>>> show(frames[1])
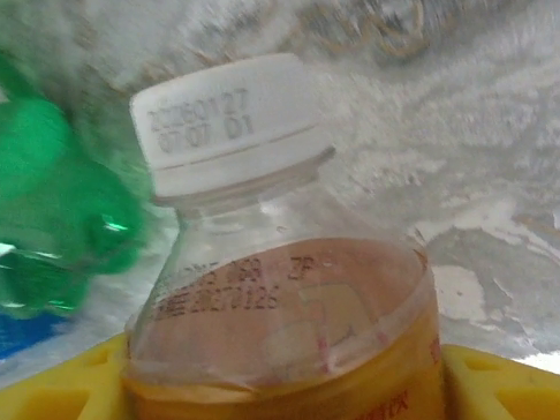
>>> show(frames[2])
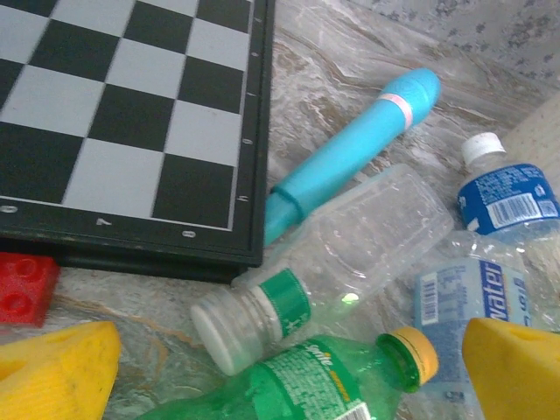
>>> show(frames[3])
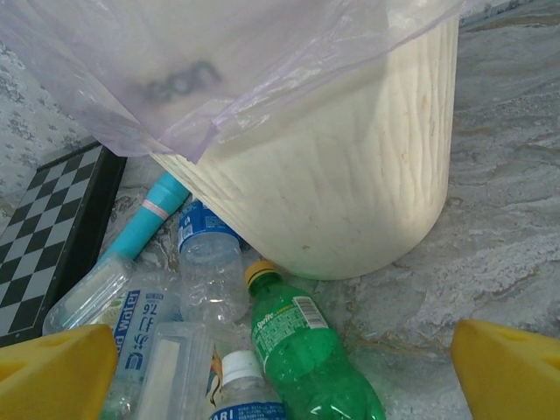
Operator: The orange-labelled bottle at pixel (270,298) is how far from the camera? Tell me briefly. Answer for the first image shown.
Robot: The depth is 2.6 in.
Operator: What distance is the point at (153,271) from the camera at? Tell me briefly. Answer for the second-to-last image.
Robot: I'd say 7.6 in.
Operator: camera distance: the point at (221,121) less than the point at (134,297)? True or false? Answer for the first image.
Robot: True
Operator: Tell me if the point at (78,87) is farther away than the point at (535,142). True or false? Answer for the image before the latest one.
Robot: False
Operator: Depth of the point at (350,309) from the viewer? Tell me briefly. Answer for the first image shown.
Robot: 2.5 in, roughly.
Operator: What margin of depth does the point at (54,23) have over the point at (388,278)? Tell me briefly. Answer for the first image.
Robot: The point at (54,23) is 5.3 in farther back.
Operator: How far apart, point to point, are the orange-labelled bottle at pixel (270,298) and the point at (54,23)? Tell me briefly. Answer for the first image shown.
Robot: They're about 7.8 in apart.
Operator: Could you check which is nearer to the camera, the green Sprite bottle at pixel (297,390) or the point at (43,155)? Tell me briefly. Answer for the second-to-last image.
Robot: The green Sprite bottle at pixel (297,390) is closer to the camera.
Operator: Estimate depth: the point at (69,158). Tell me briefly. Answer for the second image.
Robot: About 6.7 in.
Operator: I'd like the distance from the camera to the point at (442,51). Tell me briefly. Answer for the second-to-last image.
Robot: Depth: 16.3 in.
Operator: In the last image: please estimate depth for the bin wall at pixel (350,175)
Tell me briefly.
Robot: Roughly 7.8 in.
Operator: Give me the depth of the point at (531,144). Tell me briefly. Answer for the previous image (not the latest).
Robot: The depth is 11.8 in.
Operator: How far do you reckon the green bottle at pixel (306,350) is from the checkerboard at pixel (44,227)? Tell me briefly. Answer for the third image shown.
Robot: Approximately 18.1 in.
